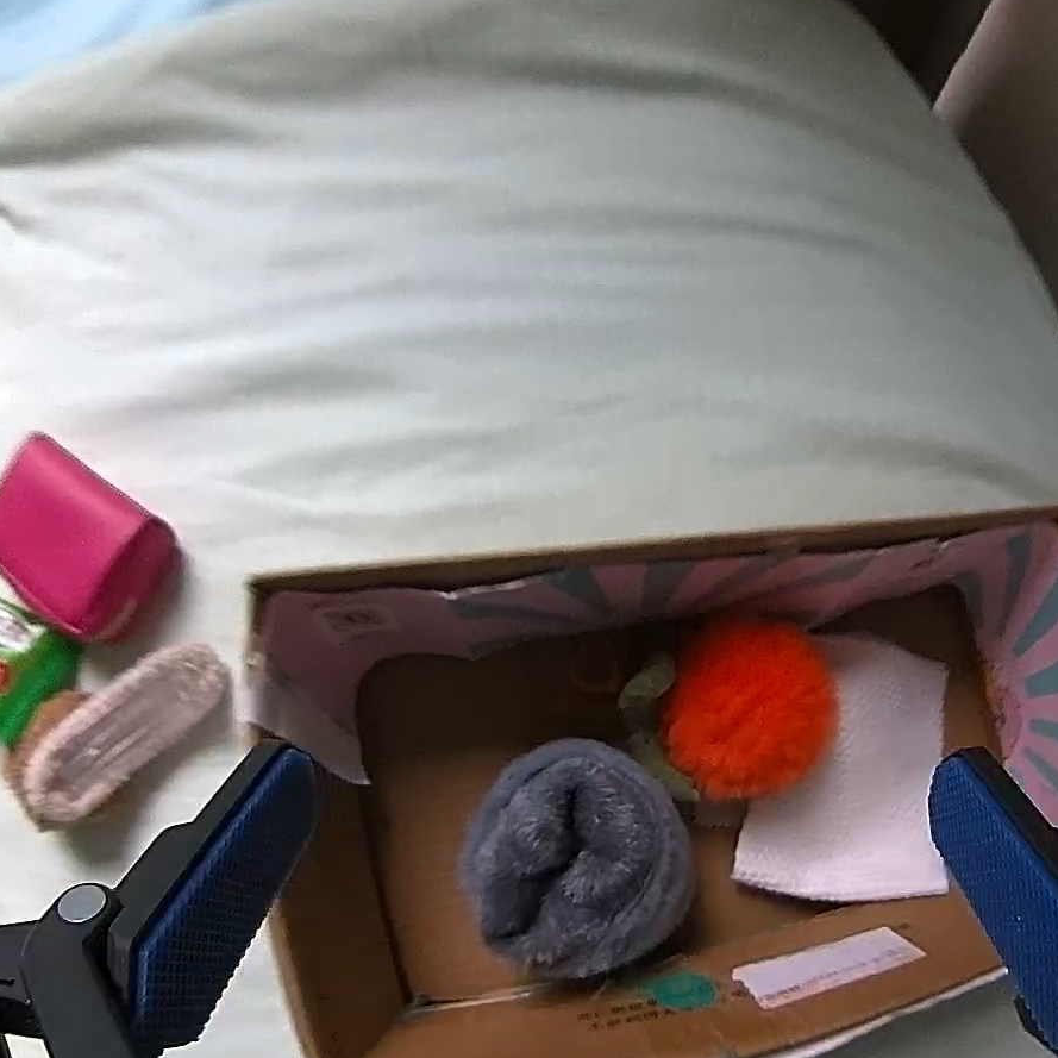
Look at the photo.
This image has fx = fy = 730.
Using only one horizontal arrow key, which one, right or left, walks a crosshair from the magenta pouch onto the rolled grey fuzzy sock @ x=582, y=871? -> right
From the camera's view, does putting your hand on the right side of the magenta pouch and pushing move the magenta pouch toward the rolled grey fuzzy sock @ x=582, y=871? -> no
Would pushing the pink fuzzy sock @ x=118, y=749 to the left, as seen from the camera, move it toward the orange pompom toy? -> no
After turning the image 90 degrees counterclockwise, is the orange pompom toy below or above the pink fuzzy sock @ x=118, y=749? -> above
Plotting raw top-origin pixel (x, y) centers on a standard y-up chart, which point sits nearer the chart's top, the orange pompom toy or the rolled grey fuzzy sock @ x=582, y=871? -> the rolled grey fuzzy sock
